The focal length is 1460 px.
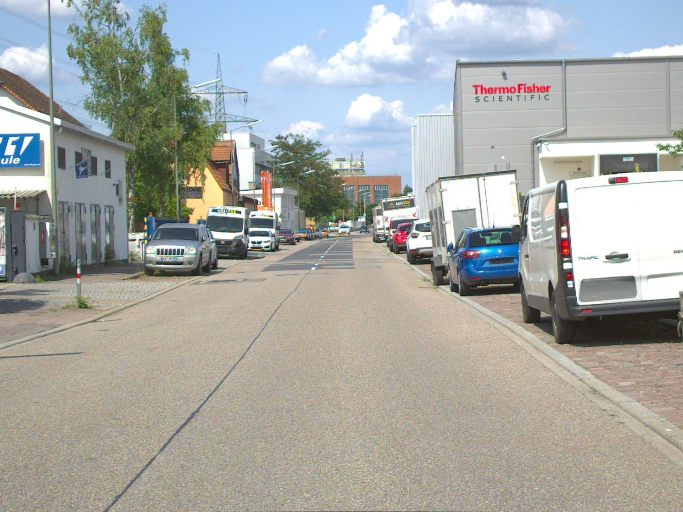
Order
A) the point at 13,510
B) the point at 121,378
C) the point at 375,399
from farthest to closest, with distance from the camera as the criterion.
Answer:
the point at 121,378, the point at 375,399, the point at 13,510

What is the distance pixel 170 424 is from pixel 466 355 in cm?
618

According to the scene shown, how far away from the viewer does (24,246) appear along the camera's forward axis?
3982 cm

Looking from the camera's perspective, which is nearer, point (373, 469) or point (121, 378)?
point (373, 469)

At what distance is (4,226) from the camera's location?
39.9 m

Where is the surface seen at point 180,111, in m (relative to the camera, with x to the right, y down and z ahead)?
(-8.24, -7.39, 75.04)

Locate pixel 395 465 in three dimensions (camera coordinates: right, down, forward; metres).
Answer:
(0.34, 1.32, 9.24)

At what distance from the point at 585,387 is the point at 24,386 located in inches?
213

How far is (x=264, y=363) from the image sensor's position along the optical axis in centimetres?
1589

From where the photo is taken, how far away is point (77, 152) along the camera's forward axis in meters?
45.7

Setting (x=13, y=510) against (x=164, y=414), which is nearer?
(x=13, y=510)

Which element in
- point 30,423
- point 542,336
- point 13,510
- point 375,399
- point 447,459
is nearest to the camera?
point 13,510

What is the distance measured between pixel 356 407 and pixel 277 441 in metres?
1.95

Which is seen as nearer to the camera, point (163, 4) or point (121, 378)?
point (121, 378)

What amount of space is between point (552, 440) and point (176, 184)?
67.4 meters

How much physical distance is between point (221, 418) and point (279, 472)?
2.61 m

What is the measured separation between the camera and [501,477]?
8.93m

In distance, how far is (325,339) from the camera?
62.5 ft

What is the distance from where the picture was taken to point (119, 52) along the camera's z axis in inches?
2552

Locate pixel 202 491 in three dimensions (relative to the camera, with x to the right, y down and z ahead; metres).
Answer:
(-0.78, 1.32, 8.26)

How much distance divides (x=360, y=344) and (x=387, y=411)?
637 centimetres

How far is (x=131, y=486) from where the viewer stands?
848cm

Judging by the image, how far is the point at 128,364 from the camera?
16.4 m
